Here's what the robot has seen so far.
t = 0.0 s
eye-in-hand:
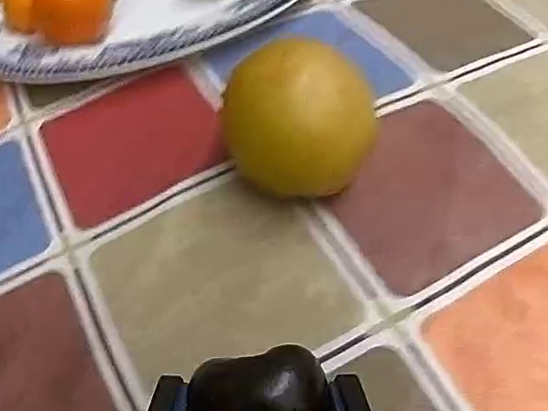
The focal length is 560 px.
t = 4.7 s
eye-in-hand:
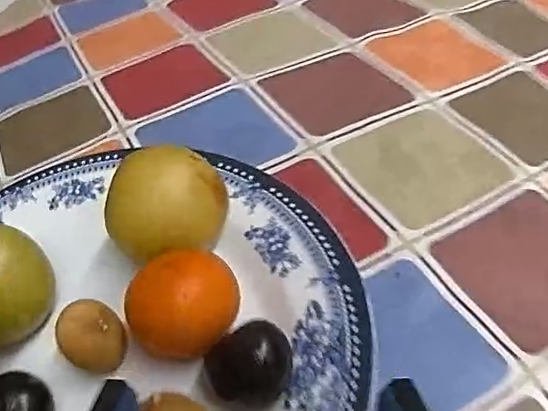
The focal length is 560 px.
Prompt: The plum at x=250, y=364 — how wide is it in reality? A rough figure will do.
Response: 3 cm

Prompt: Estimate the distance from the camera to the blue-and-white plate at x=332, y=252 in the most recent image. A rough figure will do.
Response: 21 cm

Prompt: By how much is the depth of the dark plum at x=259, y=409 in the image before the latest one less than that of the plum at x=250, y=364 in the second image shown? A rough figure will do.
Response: 7 cm

